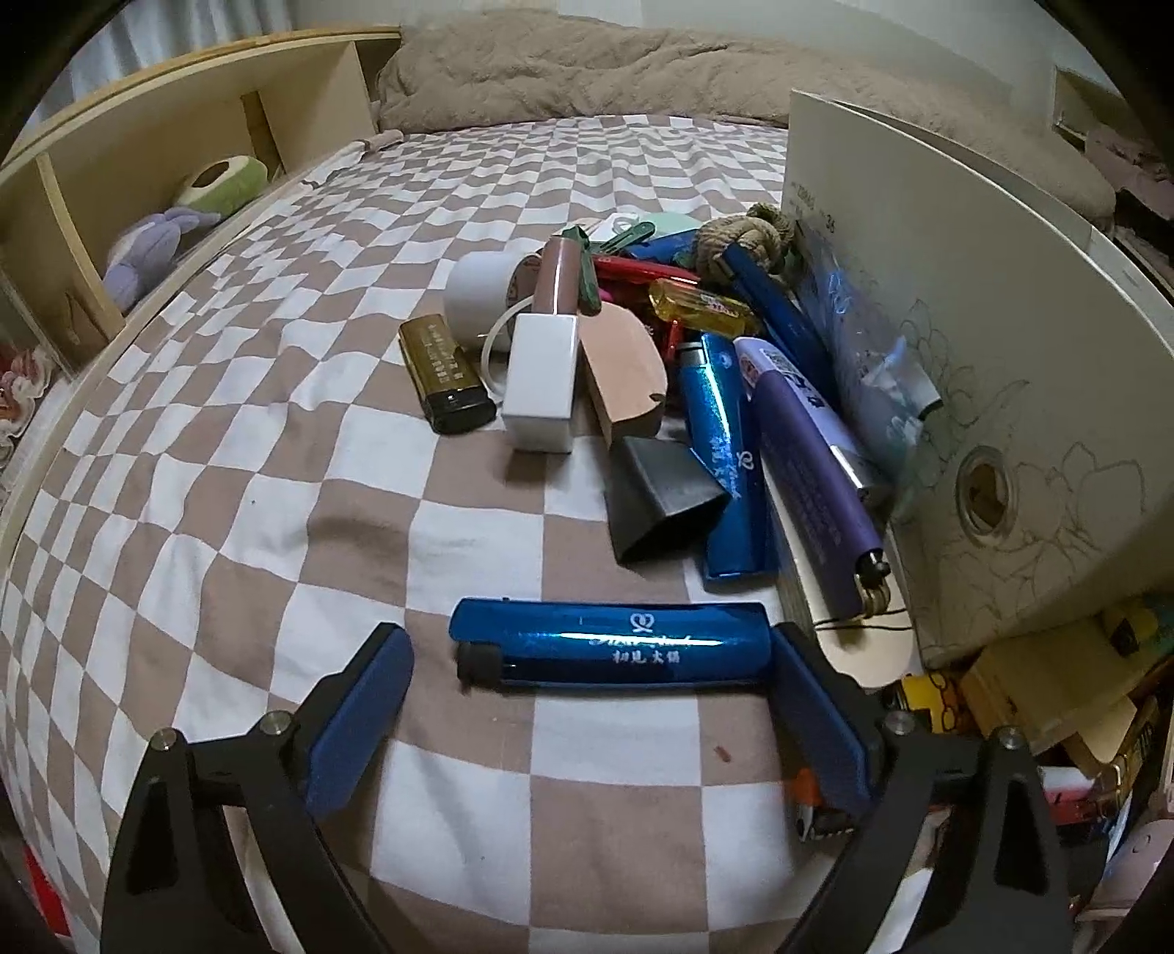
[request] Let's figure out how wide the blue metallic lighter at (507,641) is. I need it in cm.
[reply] That'd be about 2.0 centimetres.
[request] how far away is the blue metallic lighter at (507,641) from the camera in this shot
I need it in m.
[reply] I'd say 0.102 metres.
